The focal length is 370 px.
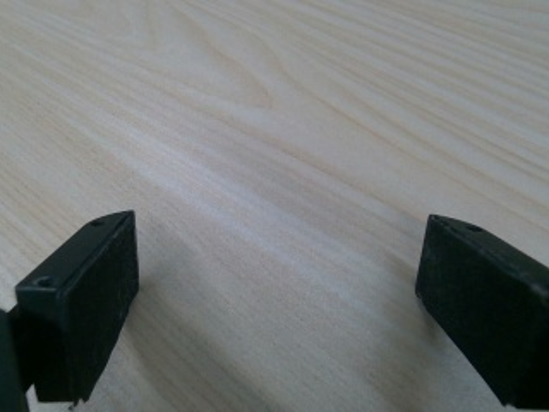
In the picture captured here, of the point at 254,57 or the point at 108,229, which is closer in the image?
the point at 108,229

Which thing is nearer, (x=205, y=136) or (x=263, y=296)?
(x=263, y=296)

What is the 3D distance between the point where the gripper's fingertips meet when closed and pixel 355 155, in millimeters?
40

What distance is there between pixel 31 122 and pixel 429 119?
142 millimetres

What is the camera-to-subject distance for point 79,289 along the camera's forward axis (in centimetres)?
5.8

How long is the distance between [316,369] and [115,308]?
5.1 cm

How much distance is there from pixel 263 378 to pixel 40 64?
142 millimetres

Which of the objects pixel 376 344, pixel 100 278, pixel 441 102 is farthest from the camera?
pixel 441 102

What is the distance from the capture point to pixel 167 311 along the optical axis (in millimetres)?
97

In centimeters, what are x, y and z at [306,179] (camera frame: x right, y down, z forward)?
(1.0, -0.9, 12.2)

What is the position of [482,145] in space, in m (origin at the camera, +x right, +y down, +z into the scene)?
(0.071, -0.021, 0.134)

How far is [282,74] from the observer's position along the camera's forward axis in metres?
0.14

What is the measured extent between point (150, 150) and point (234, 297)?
58mm

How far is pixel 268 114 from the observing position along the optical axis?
0.13 m

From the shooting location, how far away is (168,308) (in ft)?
0.32

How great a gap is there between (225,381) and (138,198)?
0.195 ft

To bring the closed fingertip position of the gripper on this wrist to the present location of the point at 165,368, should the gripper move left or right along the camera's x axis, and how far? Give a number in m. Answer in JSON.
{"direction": "left", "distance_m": 0.026}

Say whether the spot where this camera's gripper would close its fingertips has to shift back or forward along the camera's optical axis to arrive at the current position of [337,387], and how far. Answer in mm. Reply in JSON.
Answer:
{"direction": "back", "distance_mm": 21}

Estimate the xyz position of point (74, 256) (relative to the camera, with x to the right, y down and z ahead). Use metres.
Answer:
(-0.035, 0.009, 0.062)

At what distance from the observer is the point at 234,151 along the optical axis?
12.5cm

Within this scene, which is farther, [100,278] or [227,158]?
[227,158]

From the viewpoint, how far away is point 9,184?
112 mm

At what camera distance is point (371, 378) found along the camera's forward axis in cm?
9.3

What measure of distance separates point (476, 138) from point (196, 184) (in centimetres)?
9.8

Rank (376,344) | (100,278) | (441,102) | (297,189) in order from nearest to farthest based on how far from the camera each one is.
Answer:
(100,278), (376,344), (297,189), (441,102)

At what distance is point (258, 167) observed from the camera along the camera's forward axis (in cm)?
12.2

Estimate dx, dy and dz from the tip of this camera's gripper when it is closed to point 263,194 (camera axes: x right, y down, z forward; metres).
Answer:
(-0.002, -0.010, 0.005)
